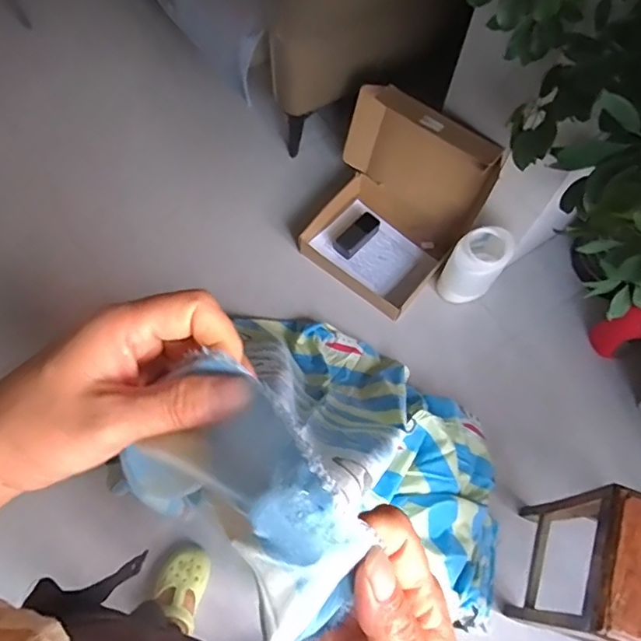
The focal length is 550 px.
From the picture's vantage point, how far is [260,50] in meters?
1.275

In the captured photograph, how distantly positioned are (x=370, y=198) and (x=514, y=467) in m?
0.766

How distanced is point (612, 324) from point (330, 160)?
0.826 meters

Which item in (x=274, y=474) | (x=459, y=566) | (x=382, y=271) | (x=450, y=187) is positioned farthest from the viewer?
(x=382, y=271)

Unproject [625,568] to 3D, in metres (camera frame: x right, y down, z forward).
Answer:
(0.436, 0.355, 0.793)

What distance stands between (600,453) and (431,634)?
120.4cm

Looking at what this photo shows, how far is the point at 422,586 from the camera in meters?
0.214

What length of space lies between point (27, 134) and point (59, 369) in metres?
2.226

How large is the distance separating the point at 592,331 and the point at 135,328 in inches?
53.00

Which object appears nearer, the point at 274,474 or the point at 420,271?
the point at 274,474

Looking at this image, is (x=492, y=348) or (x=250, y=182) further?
(x=250, y=182)

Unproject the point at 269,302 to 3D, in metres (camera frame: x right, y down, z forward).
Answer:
(-0.127, -0.046, 1.385)

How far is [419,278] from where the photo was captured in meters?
1.397

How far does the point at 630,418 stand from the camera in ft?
4.209

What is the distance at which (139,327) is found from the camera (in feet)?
0.749

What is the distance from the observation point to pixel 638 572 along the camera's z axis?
79.4 cm

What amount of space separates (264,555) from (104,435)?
77 mm

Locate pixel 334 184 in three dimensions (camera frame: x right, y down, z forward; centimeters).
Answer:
(3.7, -36.5, 148.8)

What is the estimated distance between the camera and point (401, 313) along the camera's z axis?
1374mm

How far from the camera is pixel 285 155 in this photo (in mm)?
1550

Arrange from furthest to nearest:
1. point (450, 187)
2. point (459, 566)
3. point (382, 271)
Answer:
1. point (382, 271)
2. point (450, 187)
3. point (459, 566)

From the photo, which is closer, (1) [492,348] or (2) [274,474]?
(2) [274,474]

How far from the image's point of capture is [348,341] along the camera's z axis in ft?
4.332
